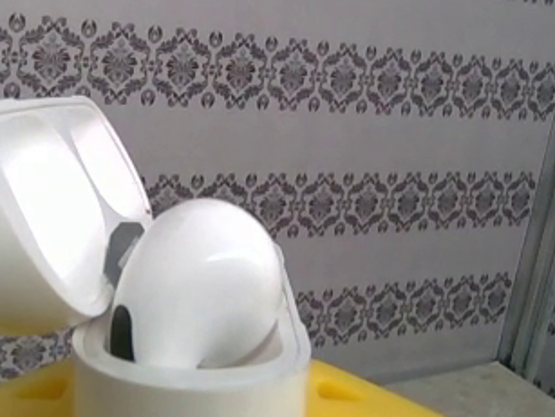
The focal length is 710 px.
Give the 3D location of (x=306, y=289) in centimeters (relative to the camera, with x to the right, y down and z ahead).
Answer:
(2.9, 8.6, 78.6)

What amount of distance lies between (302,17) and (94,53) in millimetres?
207

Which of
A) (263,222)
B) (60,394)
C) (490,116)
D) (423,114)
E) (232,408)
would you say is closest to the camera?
(232,408)

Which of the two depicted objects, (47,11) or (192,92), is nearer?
(47,11)

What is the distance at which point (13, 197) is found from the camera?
68 mm

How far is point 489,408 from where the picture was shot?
0.835m

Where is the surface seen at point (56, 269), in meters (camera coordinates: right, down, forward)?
(-0.022, 0.006, 0.069)

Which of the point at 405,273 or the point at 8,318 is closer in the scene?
the point at 8,318

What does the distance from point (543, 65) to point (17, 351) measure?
66.4cm

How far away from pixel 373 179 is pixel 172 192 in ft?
0.777

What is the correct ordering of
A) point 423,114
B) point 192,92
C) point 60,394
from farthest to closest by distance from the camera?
1. point 423,114
2. point 192,92
3. point 60,394

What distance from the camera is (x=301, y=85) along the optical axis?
69.6 centimetres

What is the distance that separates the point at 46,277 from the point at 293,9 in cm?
62.8

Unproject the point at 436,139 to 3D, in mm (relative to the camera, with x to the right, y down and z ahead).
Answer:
(175, -77, 815)

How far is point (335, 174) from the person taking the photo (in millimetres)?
756

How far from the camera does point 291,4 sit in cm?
66.0

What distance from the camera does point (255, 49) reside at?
0.655 m

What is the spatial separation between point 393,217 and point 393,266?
0.061m

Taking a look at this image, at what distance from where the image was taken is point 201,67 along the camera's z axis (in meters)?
0.632

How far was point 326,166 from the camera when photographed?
0.745 meters

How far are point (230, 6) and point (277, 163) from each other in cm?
16.6

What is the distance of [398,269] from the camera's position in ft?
2.792

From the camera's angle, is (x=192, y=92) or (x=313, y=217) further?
(x=313, y=217)
